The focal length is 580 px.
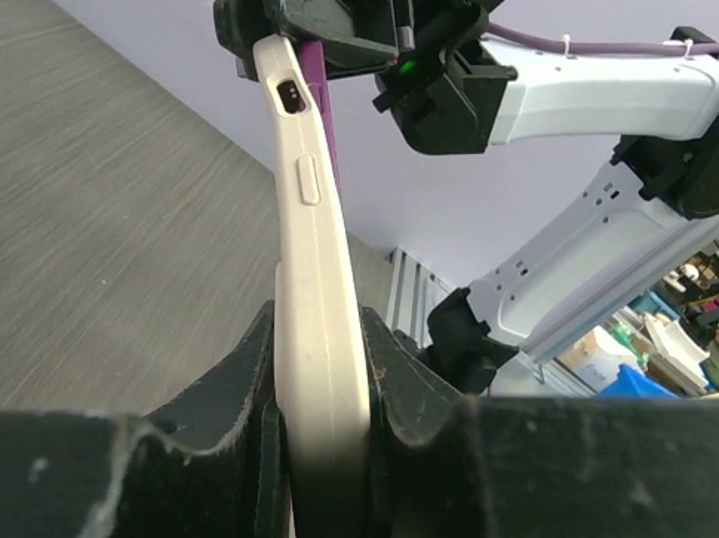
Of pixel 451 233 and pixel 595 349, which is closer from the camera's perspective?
pixel 451 233

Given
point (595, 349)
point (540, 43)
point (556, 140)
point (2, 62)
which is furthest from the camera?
point (595, 349)

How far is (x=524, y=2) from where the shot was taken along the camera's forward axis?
711mm

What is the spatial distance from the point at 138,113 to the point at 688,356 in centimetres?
136.5

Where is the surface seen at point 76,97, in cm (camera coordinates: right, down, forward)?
(-32.3, -19.6, 63.9)

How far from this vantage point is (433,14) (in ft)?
1.058

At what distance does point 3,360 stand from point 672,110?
504 millimetres

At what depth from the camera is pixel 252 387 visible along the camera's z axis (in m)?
0.089

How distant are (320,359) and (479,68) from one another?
30.5cm

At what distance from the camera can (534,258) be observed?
550 mm

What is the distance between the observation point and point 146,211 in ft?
1.931

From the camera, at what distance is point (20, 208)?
48.3 cm

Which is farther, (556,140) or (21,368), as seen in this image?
(556,140)

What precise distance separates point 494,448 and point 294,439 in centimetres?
5.2

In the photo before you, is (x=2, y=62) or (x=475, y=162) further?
(x=475, y=162)

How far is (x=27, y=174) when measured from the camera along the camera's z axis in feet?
1.685

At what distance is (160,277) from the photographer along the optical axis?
21.28 inches

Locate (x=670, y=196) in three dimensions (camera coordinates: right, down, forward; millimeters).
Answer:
(250, -59, 473)

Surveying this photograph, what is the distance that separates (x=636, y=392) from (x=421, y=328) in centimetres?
32.7

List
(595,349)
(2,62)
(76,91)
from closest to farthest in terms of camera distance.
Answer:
(2,62) < (76,91) < (595,349)

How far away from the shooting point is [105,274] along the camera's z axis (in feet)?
1.638

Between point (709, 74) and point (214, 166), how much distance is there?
21.29 inches

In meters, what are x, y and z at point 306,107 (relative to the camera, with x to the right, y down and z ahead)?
(-0.013, -0.038, 0.135)
